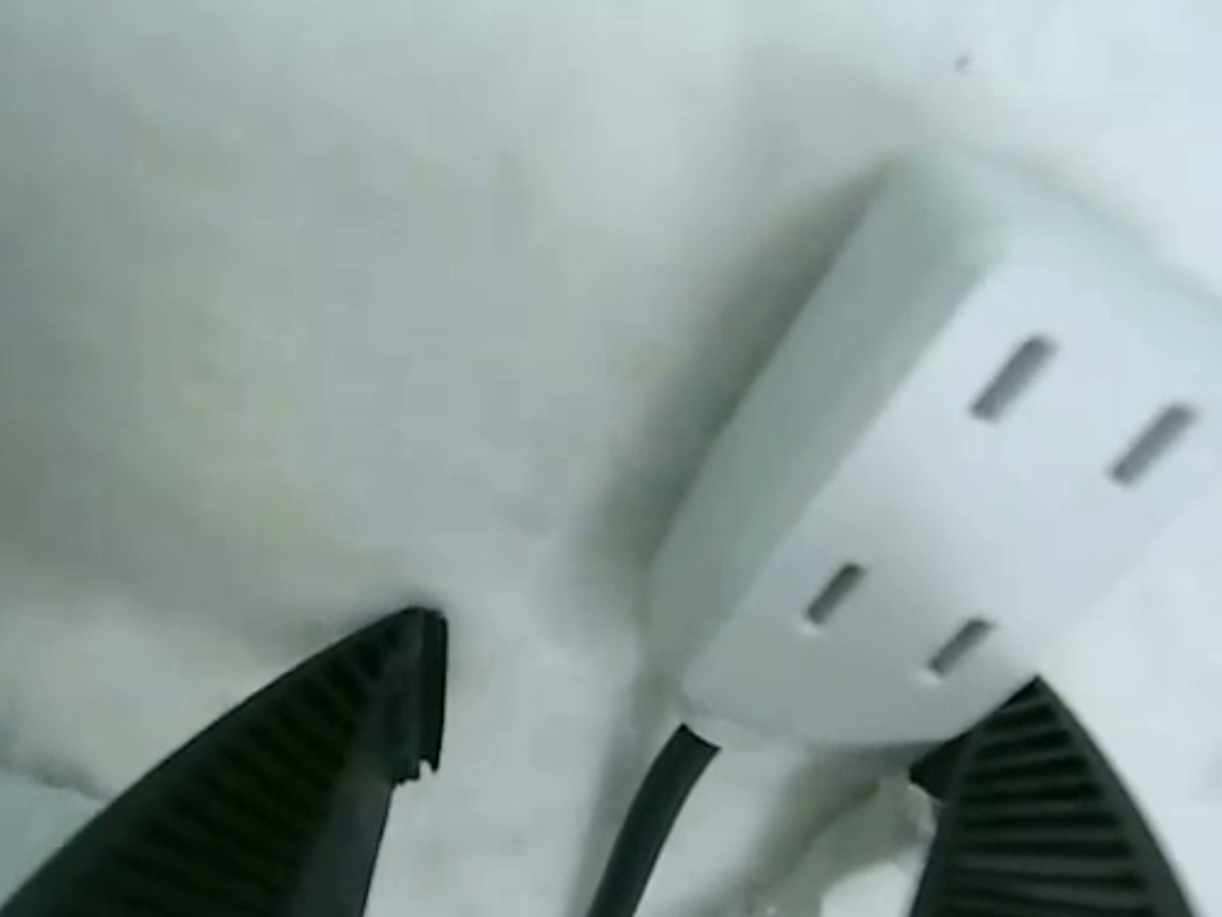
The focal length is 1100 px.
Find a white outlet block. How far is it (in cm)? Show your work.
Position in the image: (1000, 394)
Endpoints: (789, 734), (1121, 233)
Apparent span = sqrt((1121 - 789)^2 + (734 - 233)^2) = 601 px
Actual span: about 5.6 cm
Distance from the camera = focal length * actual span / apparent span = 1100 * 5.6 / 601 = 10.2 cm
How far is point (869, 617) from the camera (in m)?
0.105
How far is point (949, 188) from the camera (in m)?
0.095
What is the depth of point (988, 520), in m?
0.100
